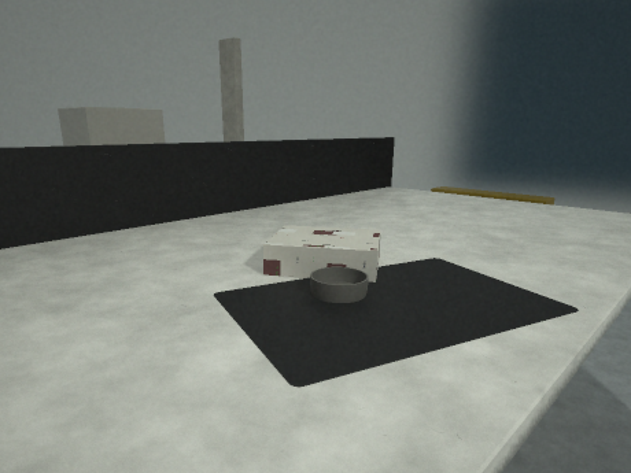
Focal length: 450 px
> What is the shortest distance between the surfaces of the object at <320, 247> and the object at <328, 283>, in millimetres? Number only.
12
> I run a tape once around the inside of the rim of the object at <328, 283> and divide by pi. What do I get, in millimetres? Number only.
65
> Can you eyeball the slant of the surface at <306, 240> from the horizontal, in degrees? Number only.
1
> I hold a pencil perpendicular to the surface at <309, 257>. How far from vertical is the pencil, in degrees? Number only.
90
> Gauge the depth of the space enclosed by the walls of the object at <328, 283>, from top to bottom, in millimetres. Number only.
18
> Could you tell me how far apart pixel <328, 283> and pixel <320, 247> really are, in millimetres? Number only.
48
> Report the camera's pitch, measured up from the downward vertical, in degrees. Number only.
76
